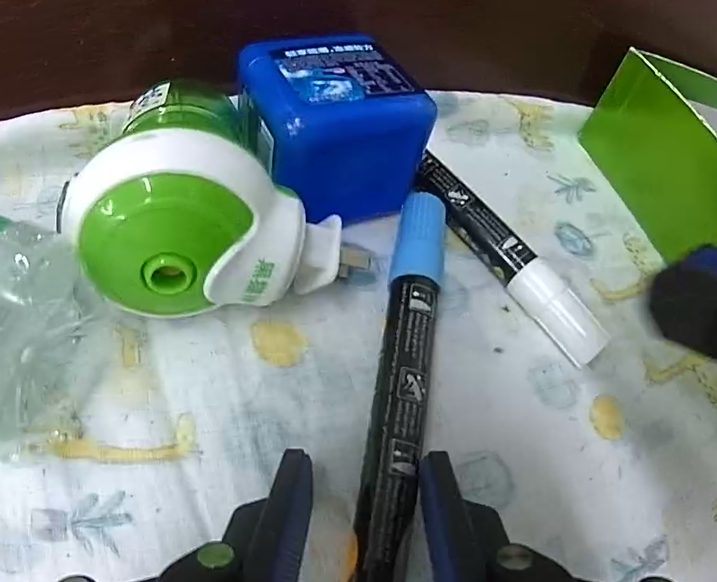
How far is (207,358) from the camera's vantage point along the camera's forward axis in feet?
0.463

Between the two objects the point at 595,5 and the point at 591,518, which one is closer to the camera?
the point at 591,518

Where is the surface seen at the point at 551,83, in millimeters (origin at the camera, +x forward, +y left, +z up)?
(225, -100, 113)

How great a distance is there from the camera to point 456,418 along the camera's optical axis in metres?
0.144

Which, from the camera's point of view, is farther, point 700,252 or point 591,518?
point 591,518

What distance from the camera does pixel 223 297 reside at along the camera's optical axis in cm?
12.9

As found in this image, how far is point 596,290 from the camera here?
18.8 centimetres

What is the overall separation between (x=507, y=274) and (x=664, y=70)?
18.0 centimetres

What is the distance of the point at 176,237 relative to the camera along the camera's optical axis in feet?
0.363

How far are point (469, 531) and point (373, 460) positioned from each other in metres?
0.043

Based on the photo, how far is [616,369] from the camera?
6.56 inches

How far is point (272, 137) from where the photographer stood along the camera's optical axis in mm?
138

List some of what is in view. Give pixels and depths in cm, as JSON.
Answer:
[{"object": "blue-capped marker", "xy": [401, 397], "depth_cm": 13.1}, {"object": "blue cube", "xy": [342, 122], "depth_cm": 13.6}, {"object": "cloth", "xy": [185, 397], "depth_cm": 13.3}]

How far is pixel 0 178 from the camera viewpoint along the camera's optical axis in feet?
0.507

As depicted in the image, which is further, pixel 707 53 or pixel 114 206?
pixel 707 53

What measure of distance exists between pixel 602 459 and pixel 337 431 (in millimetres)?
93

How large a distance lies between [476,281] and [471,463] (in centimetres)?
7.0

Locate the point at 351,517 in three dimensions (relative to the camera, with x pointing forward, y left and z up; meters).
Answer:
(0.121, 0.002, -0.062)
